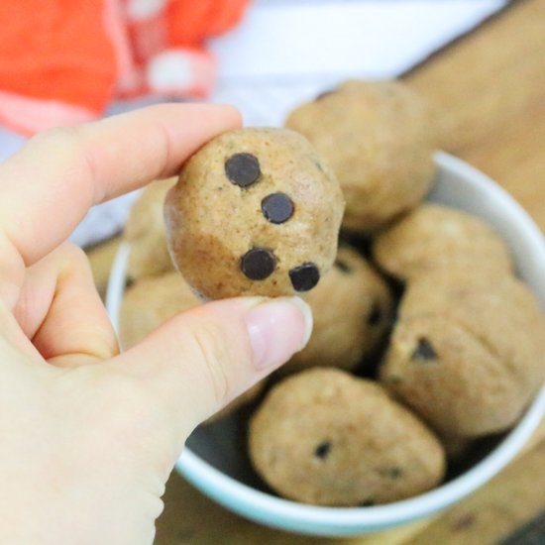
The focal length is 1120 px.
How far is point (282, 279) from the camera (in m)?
0.234
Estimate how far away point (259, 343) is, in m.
0.235
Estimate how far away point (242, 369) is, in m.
0.234
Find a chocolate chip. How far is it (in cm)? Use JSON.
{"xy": [243, 169], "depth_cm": 23.2}
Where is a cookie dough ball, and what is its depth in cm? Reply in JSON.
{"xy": [342, 443], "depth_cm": 29.8}
